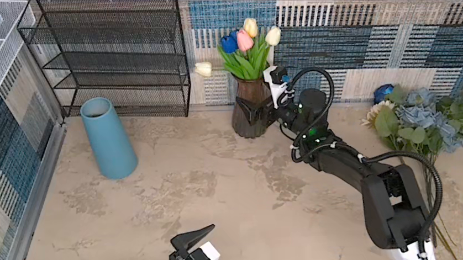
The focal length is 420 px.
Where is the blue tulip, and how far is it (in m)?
(228, 48), 0.958 m
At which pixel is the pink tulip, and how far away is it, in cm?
(246, 65), 99.4 cm
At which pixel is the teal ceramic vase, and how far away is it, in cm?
(116, 157), 105.0 cm
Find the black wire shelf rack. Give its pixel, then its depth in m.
(127, 51), 1.121 m
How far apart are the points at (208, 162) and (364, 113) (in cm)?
46.5
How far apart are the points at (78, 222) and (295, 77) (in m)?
0.622
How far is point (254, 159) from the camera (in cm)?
112.6
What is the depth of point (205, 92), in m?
1.235
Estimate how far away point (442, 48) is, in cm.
114.9
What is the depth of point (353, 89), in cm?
125.5
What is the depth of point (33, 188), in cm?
111.9
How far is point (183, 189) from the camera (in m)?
1.059
